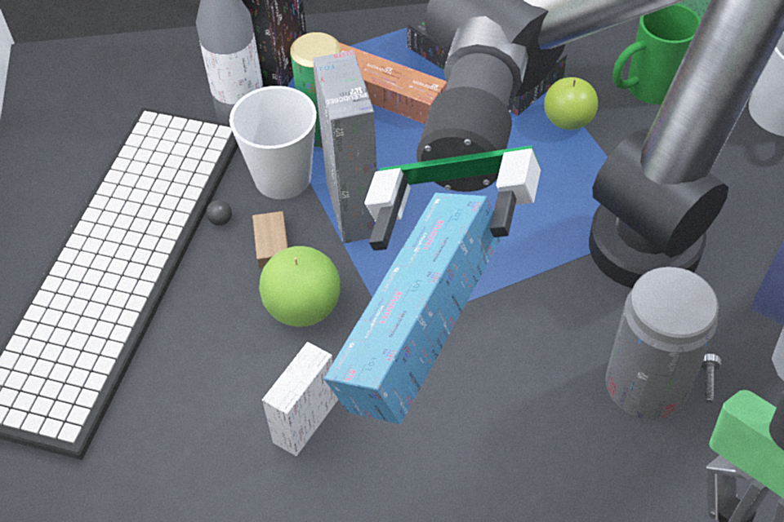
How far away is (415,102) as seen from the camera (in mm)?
1208

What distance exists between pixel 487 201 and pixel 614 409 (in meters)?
0.33

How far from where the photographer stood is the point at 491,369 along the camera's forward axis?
3.378 feet

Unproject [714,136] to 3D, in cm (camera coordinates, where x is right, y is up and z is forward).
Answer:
(29.5, 11.4, 95.6)

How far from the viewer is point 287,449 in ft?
3.21

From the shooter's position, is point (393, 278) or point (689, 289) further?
point (689, 289)

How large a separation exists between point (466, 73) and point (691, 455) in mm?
411

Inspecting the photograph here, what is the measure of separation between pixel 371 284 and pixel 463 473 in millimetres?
232

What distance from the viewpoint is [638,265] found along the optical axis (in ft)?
3.47

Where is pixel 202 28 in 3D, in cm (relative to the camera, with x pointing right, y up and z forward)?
(-20.4, 25.0, 112.6)

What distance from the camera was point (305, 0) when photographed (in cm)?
250.2

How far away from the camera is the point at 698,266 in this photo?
43.23 inches

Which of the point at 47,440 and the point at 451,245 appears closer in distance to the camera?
the point at 451,245

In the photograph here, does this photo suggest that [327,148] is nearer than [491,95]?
No

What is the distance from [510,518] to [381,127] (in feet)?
1.63

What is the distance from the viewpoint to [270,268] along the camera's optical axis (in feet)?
3.37

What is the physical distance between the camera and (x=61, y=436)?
0.98 m
